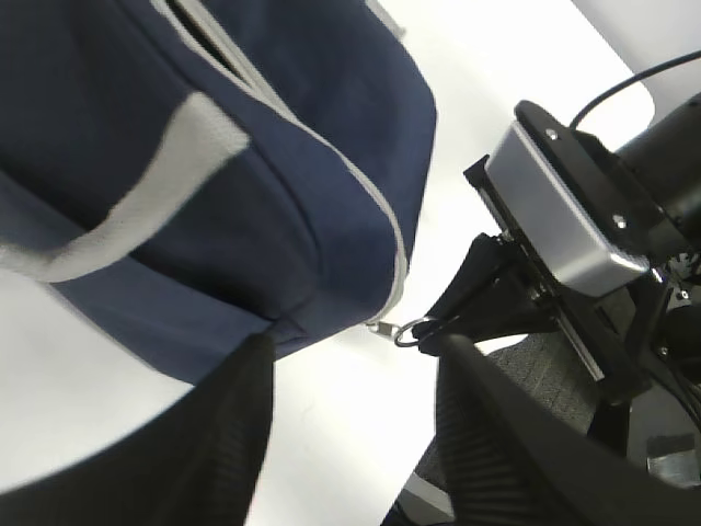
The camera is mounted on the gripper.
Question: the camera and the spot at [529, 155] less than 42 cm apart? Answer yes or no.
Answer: yes

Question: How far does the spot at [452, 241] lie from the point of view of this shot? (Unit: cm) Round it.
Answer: 45 cm

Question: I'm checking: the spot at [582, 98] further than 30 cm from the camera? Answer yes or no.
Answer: yes

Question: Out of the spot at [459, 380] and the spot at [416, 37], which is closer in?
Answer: the spot at [459, 380]

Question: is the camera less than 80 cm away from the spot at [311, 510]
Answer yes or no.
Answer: yes

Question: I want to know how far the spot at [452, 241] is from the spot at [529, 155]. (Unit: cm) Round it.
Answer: 25 cm

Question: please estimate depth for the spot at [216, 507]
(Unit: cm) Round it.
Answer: 7 cm

